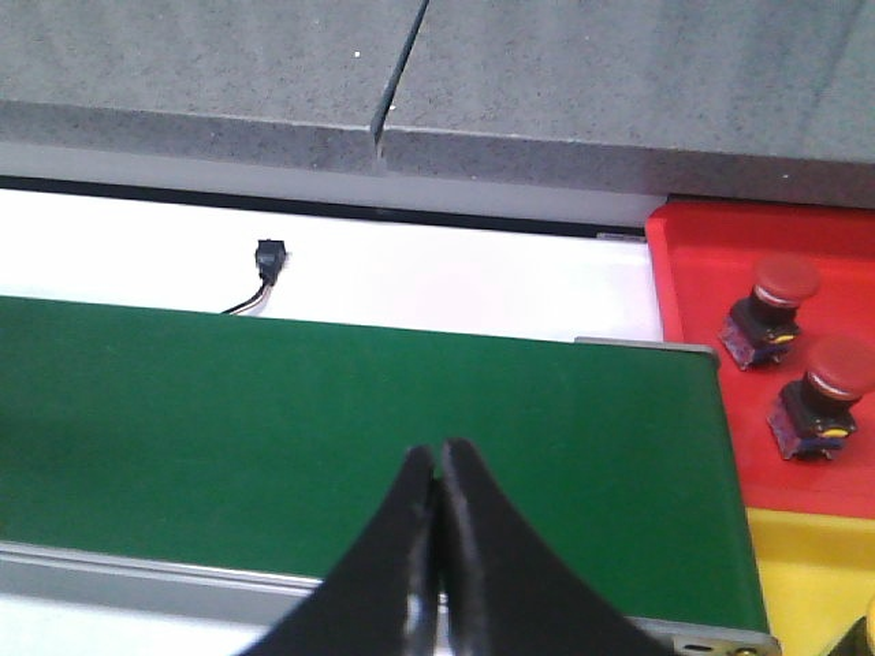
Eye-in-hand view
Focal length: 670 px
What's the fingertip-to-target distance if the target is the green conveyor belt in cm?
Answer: ~25.3 cm
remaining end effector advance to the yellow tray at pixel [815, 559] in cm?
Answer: ~19.4 cm
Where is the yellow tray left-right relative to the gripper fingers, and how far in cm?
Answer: 19.7 cm right
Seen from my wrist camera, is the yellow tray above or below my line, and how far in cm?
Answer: 17.7 cm down
